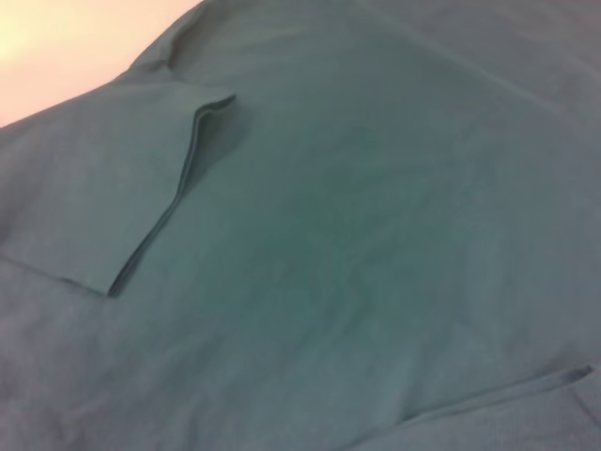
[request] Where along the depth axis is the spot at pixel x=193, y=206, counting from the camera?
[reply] 379 millimetres
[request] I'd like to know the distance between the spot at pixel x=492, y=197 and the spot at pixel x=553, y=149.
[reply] 66 millimetres
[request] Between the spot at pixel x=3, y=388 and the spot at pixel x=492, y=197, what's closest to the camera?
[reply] The spot at pixel x=3, y=388
